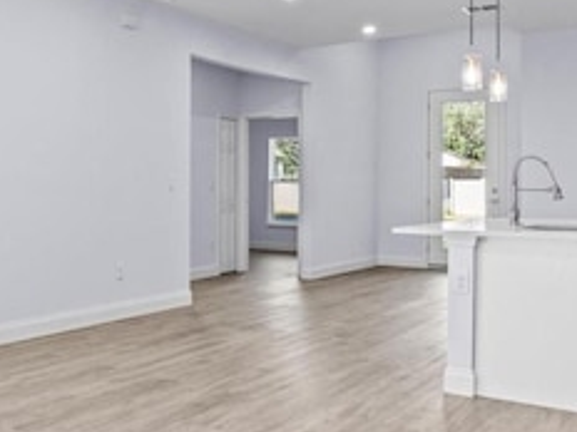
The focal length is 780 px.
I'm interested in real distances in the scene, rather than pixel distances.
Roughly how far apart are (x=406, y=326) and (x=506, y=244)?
231cm

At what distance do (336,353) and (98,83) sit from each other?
2847 millimetres

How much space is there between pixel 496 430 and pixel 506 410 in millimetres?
401

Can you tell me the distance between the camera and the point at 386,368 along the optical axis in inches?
213

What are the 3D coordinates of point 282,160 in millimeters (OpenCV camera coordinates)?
(-171, -934, 13153)

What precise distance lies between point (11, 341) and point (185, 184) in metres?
2.55

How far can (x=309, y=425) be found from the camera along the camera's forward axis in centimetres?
407

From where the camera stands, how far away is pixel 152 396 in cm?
440

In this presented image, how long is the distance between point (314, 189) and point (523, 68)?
8.72 feet

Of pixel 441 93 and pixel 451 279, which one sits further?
pixel 441 93

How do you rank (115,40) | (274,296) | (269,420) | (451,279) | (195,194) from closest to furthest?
(269,420) → (451,279) → (115,40) → (274,296) → (195,194)

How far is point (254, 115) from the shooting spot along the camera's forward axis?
10399 mm

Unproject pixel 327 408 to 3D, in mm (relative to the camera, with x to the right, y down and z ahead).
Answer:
(170, 1024, 4402)

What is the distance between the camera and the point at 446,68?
11041mm

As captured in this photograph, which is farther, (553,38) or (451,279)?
(553,38)

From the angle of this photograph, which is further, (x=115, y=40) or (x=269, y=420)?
(x=115, y=40)

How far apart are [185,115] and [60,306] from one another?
2.35 meters

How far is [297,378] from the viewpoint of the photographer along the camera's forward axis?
197 inches

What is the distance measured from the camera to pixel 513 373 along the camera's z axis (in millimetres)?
4784

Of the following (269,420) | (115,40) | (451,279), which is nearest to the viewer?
(269,420)

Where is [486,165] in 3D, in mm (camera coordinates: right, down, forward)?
(2395, -675, 10773)

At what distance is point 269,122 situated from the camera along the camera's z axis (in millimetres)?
13098

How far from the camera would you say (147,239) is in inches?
275
